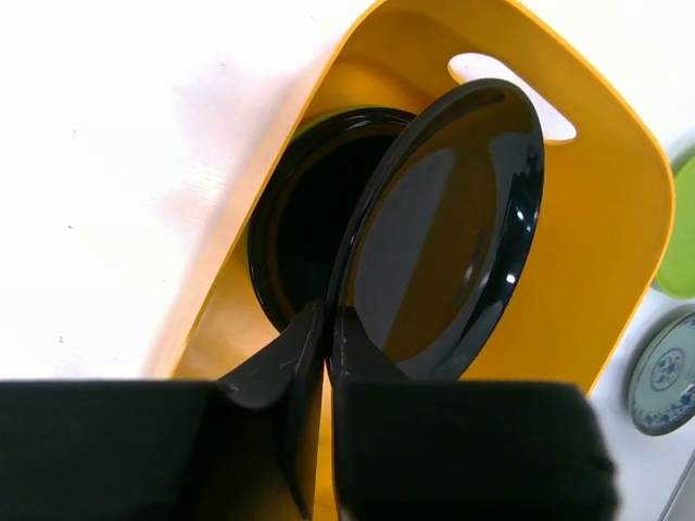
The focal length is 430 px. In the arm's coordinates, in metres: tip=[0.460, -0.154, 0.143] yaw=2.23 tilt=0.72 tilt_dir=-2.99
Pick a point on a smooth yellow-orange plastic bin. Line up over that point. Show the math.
Smooth yellow-orange plastic bin: pixel (606, 211)
Where the gripper would land: (271, 255)
Offset right in the image ~ 0.182 m
Offset up in the image ~ 0.021 m
Image right, in the arm's axes = (cos(yaw), sin(yaw)) = (cos(2.23), sin(2.23)) = (-0.612, 0.790)
Image up, in the arm's axes = (-sin(yaw), cos(yaw)) = (-0.790, -0.612)
Move = offset right * image right + offset up * image up = 0.182 * (-0.612, 0.790) + 0.021 * (-0.790, -0.612) = (-0.128, 0.131) m
Target = tip + move = (0.460, -0.154) + (-0.128, 0.131) = (0.332, -0.023) m
Distance to move = sqrt((-0.128)**2 + 0.131**2) = 0.183 m
Already lined up (within 0.02 m)? 0.183 >= 0.02, so no
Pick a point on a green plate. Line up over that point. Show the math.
Green plate: pixel (677, 270)
Where the gripper would land: (271, 255)
Offset right in the image ~ 0.407 m
Offset up in the image ~ -0.060 m
Image right, in the arm's axes = (cos(yaw), sin(yaw)) = (cos(2.23), sin(2.23)) = (-0.612, 0.790)
Image up, in the arm's axes = (-sin(yaw), cos(yaw)) = (-0.790, -0.612)
Move = offset right * image right + offset up * image up = 0.407 * (-0.612, 0.790) + (-0.060) * (-0.790, -0.612) = (-0.202, 0.358) m
Target = tip + move = (0.460, -0.154) + (-0.202, 0.358) = (0.258, 0.204) m
Distance to move = sqrt((-0.202)**2 + 0.358**2) = 0.411 m
Already lined up (within 0.02 m)? 0.411 >= 0.02, so no
